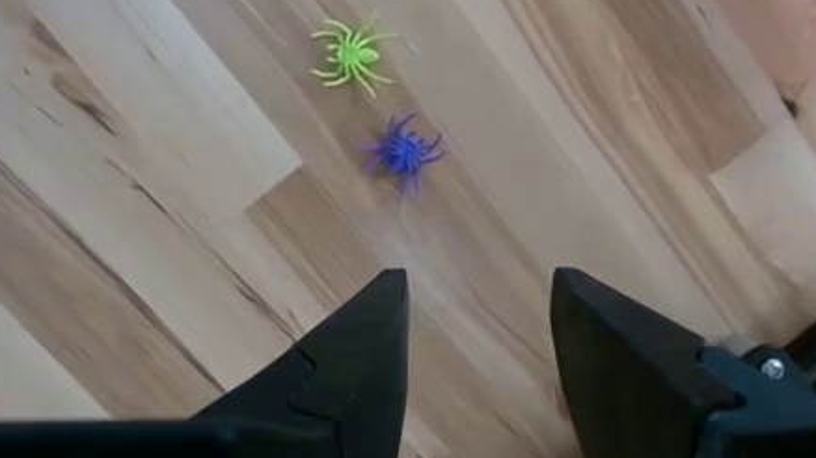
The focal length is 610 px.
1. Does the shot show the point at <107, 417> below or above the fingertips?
Below.
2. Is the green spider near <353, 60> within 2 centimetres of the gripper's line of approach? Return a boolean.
False
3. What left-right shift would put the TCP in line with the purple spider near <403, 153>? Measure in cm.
2.2 centimetres to the left.
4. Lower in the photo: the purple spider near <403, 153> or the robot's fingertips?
The robot's fingertips.
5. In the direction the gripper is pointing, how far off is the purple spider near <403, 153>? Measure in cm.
14.2 centimetres.
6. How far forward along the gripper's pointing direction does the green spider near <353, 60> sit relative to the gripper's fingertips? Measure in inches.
5.9 inches.
